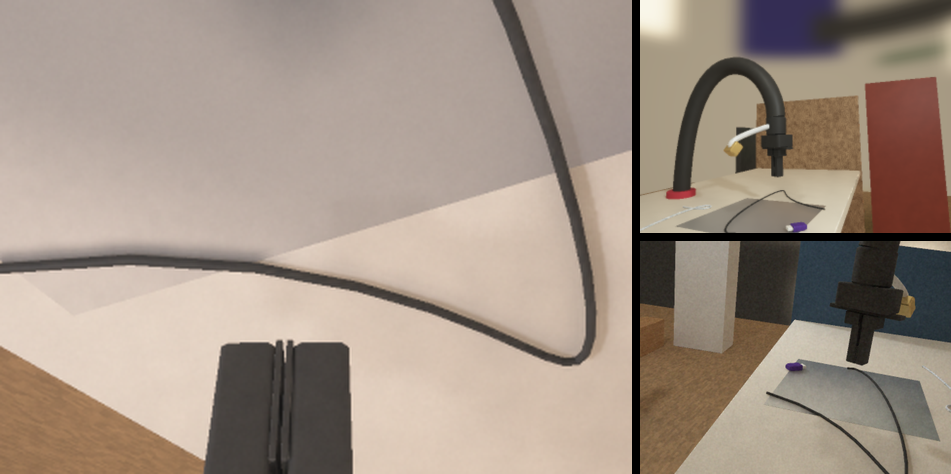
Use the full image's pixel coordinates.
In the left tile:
> Quick one: depth of the point at (538, 389)?
Options: 0.67 m | 1.45 m | 0.14 m | 0.31 m
0.31 m
> How far from the camera would you say the point at (149, 71) is?
Options: 0.17 m | 0.34 m
0.17 m
> Need to know if the point at (23, 269) is further from the camera than the point at (403, 156).
Options: Yes | No
Yes
> Between the point at (538, 389) and the point at (360, 148), what's the distance?
Options: 0.19 m | 0.28 m
0.19 m
